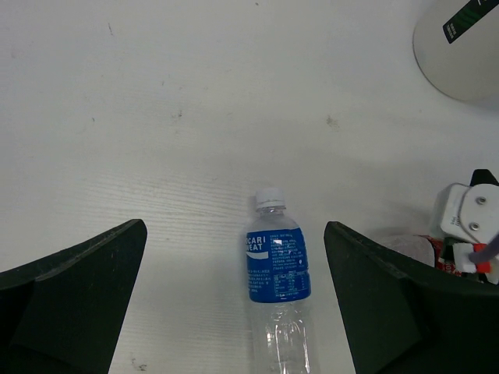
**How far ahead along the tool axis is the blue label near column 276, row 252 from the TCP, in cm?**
5.7 cm.

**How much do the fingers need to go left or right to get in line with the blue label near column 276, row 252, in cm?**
Something like 3.4 cm right.

